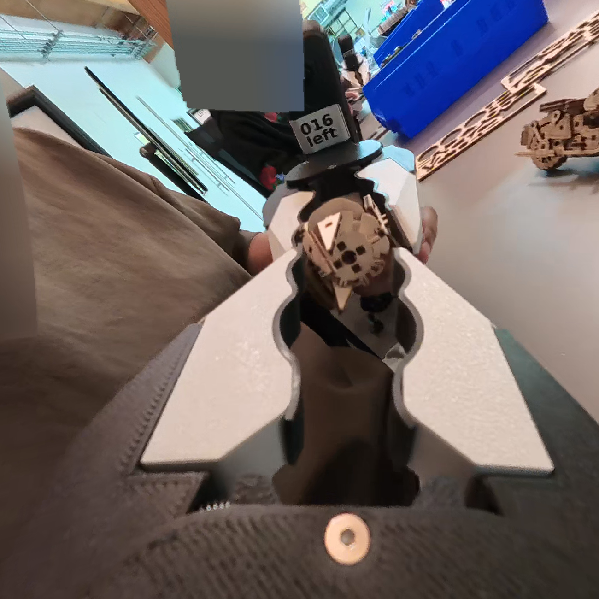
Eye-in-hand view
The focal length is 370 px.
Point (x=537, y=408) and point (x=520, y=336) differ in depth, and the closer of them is point (x=537, y=408).
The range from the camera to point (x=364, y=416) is 23.3 cm.
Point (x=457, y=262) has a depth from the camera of 28.3 cm.
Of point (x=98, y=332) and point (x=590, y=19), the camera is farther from point (x=590, y=19).
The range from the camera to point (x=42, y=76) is 382.9 cm.
